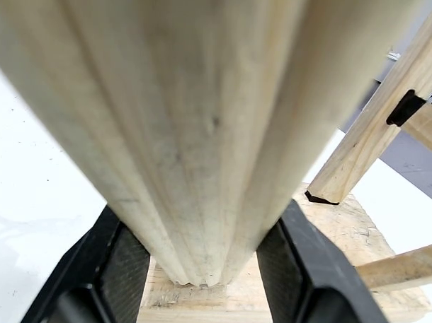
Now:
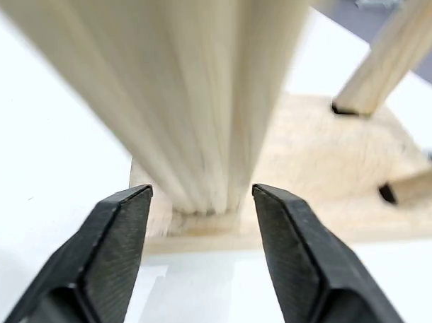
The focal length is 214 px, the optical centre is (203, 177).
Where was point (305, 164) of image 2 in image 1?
hidden
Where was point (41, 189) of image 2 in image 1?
hidden
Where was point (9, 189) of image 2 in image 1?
[67, 227]
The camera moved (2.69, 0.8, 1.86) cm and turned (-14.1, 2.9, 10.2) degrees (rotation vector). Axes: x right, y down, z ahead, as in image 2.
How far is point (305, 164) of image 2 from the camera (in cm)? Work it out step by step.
In image 1: hidden, so can't triangulate
Estimated depth ~ 16.6 cm
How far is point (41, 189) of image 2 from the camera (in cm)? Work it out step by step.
In image 1: hidden, so can't triangulate
Estimated depth ~ 15.5 cm
